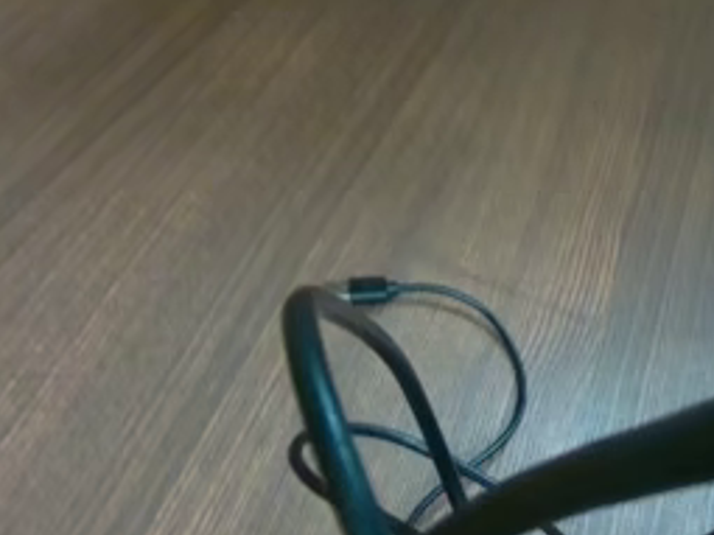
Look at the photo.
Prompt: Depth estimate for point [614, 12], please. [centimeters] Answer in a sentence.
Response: The range from the camera to point [614, 12] is 62.3 cm.

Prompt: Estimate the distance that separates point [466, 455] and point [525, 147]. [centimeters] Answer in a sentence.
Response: The actual distance between point [466, 455] and point [525, 147] is close to 20.9 cm.

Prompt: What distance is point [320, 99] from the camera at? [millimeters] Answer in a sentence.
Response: From the viewpoint of this photo, point [320, 99] is 535 mm away.

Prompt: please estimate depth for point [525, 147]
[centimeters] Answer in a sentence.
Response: Point [525, 147] is at a depth of 52.3 cm.

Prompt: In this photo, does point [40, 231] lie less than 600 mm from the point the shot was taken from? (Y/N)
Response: Y.

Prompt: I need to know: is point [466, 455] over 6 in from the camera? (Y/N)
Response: Y.

